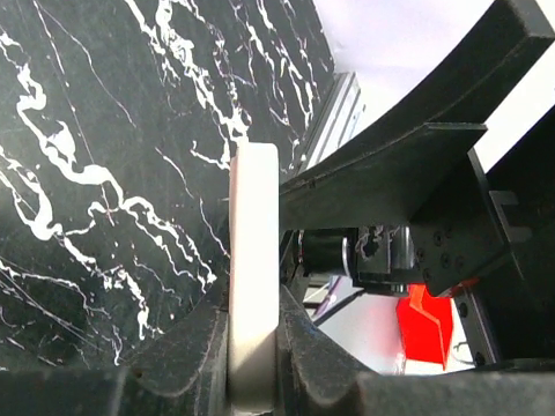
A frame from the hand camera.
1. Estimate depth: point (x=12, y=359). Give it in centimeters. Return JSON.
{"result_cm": 23.1}
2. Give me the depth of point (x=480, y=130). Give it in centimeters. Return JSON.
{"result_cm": 15.7}
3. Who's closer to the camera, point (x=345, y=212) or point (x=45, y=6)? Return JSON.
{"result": "point (x=345, y=212)"}
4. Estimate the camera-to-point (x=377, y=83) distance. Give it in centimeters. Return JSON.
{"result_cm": 67.3}
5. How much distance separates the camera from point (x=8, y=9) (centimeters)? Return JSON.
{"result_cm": 23.9}
